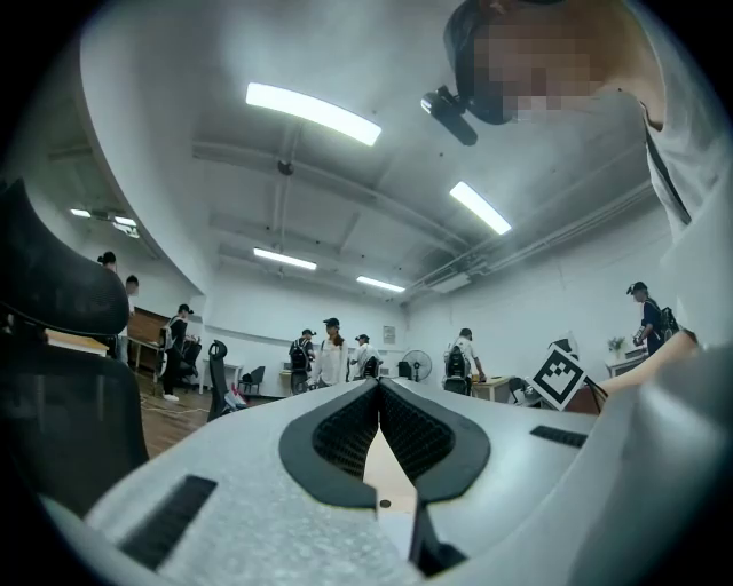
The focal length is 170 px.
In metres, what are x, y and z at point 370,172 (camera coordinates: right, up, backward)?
(-0.047, 1.809, -2.258)

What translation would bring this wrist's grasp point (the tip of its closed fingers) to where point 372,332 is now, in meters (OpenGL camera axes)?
(-0.031, -1.077, -4.843)

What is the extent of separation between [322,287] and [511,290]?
4485mm

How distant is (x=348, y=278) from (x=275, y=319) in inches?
85.53

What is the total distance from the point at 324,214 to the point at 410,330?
161.52 inches

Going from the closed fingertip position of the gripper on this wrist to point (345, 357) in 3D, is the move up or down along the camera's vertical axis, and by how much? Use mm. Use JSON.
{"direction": "down", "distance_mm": 771}

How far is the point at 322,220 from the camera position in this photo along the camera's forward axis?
3.010 m

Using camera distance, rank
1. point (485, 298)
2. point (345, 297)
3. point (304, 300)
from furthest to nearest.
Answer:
point (345, 297) → point (304, 300) → point (485, 298)

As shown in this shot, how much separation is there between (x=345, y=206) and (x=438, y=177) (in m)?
1.576

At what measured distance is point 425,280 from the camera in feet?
13.888

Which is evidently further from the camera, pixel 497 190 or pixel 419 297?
pixel 419 297

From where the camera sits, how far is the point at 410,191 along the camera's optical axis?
8.337 feet

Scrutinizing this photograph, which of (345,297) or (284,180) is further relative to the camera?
(345,297)

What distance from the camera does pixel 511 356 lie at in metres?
2.675

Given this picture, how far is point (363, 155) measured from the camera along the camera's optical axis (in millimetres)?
2016

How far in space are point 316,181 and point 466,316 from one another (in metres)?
4.030

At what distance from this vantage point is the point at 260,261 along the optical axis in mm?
3697

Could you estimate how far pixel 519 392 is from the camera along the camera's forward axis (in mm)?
2031

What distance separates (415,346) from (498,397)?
291.1cm

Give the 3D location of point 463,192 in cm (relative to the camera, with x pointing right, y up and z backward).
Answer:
(100.7, 113.9, -165.9)

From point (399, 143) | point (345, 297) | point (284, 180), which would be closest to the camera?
point (399, 143)

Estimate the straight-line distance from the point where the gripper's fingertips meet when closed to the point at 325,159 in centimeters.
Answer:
283.9

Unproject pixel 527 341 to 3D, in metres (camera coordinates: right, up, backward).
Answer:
(2.791, -0.872, -2.471)

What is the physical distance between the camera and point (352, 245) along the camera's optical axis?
366.9cm

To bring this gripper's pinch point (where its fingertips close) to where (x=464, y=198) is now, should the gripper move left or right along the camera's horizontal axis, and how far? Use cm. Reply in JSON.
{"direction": "right", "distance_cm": 104.5}

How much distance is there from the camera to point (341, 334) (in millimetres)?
4515
